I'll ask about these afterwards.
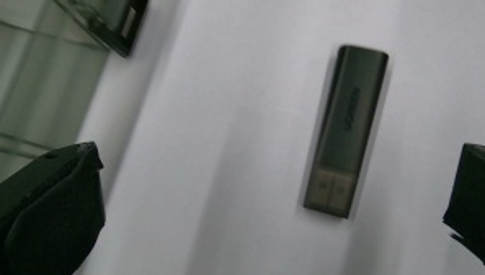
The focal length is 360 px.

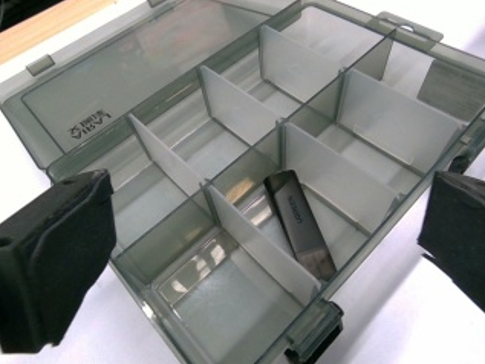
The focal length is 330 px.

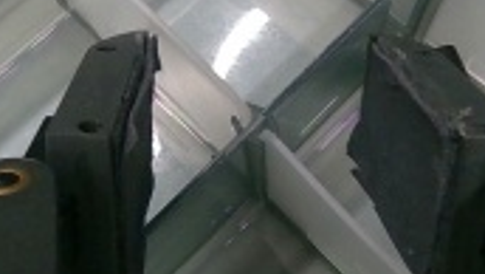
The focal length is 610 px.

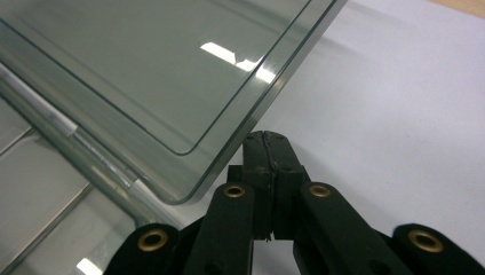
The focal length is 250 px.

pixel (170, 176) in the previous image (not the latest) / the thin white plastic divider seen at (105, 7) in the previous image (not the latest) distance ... 3.9 cm.
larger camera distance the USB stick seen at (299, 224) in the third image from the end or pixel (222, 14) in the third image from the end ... Pixel (222, 14) in the third image from the end.
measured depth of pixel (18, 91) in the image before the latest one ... 13.8 cm.
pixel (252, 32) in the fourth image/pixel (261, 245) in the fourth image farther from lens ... Pixel (252, 32) in the fourth image.
